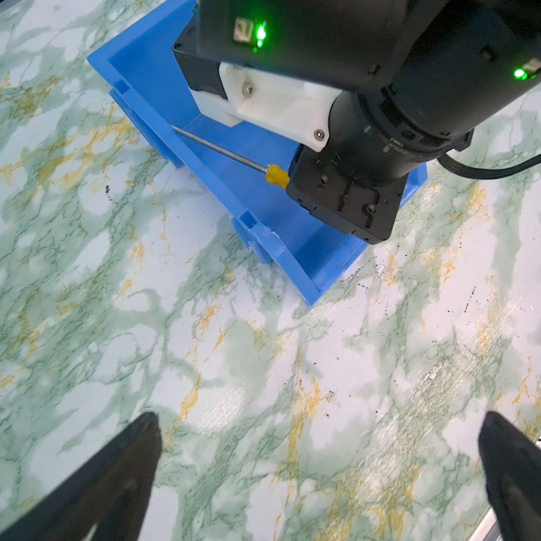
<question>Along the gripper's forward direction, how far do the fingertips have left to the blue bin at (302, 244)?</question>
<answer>24 cm.</answer>
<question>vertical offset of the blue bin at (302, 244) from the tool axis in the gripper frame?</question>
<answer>6 cm down.</answer>
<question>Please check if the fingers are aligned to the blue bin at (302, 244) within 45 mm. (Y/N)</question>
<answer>N.</answer>
